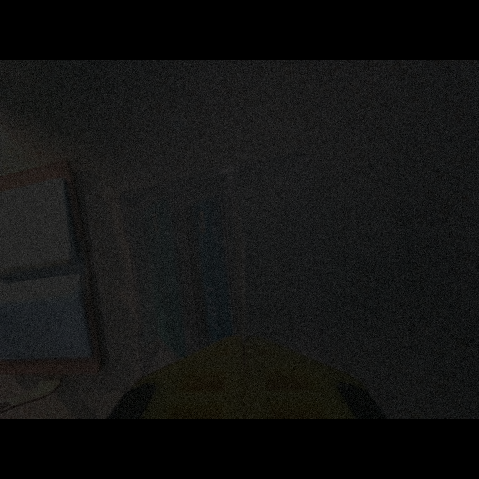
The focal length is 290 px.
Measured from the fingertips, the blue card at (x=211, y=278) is 5.9 cm away.
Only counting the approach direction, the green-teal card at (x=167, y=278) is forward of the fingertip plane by 6.8 cm.
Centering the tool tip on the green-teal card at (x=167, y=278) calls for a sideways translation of 4.2 cm to the left.
